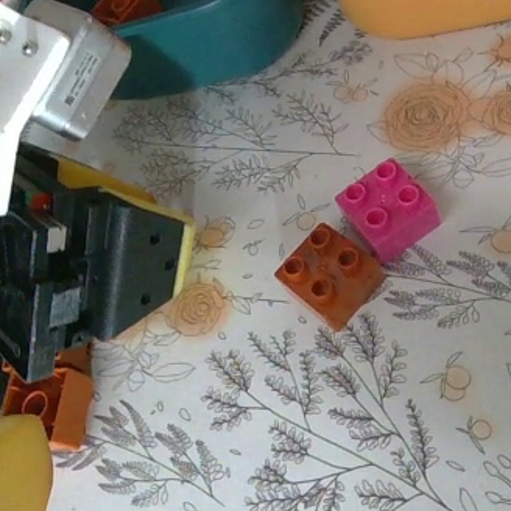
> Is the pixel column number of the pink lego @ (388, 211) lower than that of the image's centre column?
No
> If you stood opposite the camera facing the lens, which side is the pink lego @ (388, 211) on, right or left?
Left
